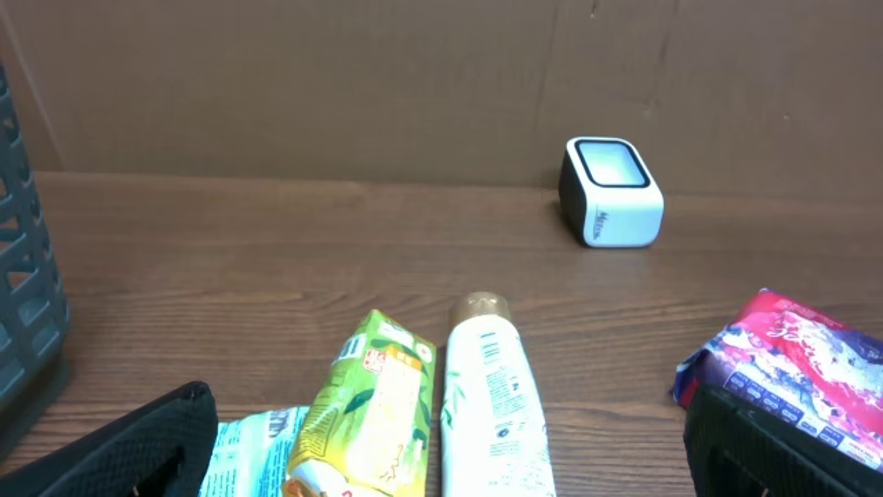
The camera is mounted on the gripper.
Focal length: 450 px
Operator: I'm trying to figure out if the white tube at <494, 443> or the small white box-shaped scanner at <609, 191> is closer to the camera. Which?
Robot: The white tube.
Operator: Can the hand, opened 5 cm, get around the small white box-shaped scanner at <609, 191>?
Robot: No.
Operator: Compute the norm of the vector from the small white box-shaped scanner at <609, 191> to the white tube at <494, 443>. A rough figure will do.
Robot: Around 33 cm.
